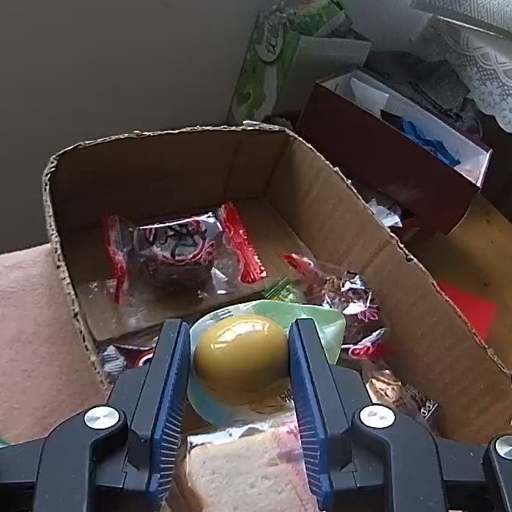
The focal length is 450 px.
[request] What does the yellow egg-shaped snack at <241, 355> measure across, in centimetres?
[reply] 2.6
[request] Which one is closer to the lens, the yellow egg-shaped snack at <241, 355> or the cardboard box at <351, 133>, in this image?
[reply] yellow egg-shaped snack
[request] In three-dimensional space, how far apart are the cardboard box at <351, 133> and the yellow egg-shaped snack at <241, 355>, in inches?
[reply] 24.6
